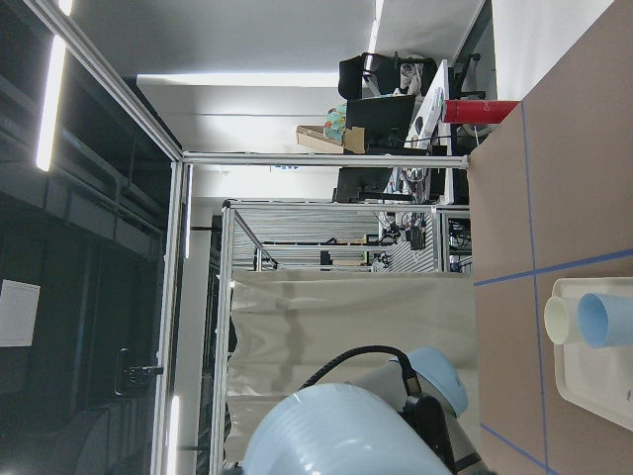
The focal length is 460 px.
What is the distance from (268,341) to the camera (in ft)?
6.296

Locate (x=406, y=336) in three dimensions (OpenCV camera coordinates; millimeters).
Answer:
(368, 420, 1904)

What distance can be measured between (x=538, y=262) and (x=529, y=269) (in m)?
0.045

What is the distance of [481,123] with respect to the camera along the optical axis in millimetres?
1289

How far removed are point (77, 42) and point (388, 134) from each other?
5.570 feet

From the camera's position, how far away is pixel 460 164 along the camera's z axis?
1422 mm

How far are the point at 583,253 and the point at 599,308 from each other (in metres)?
0.187

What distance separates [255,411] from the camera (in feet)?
6.137

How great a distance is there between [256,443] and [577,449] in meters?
0.820

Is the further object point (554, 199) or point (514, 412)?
point (514, 412)

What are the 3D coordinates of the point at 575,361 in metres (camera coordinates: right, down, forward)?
(0.463, 0.226, 0.822)

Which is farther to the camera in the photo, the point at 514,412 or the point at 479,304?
the point at 479,304

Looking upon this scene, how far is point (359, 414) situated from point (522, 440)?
1.022 meters

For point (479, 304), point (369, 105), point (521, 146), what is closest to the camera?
point (521, 146)

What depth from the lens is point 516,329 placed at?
107.0 centimetres

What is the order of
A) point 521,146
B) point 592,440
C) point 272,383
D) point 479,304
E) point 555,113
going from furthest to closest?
point 272,383 → point 479,304 → point 521,146 → point 555,113 → point 592,440

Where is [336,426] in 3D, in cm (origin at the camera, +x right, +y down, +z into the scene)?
(0.8, 7.8, 18.9)

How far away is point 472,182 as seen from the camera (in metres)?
1.407

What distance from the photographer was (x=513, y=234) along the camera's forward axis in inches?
43.14

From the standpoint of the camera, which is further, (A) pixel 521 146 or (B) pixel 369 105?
(B) pixel 369 105

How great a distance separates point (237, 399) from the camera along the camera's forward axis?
1.878 metres

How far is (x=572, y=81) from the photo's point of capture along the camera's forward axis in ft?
2.773

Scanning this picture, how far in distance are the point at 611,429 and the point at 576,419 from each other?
0.103 meters
